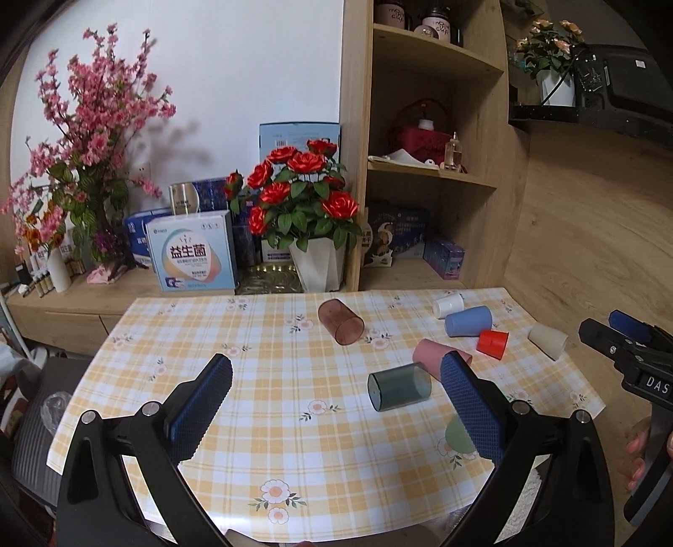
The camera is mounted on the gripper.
The surface at (124, 297) sits deeper in the scene than the surface at (134, 362), by 26.4 centimeters.
The surface at (512, 290) sits deeper in the scene than the surface at (392, 459), by 42.4 centimeters.
As far as I can tell, the surface at (388, 128) is 80.2 centimeters from the camera.
As the crow flies, the surface at (193, 168) to the surface at (134, 362) is 74.1 centimeters.
The distance between the camera and the surface at (471, 240) comes out to 78.3 centimeters.
Looking through the camera, the surface at (193, 168) is about 82.5 centimeters away.
Straight-line distance, the surface at (471, 240) to the surface at (388, 128): 49.2 centimeters.
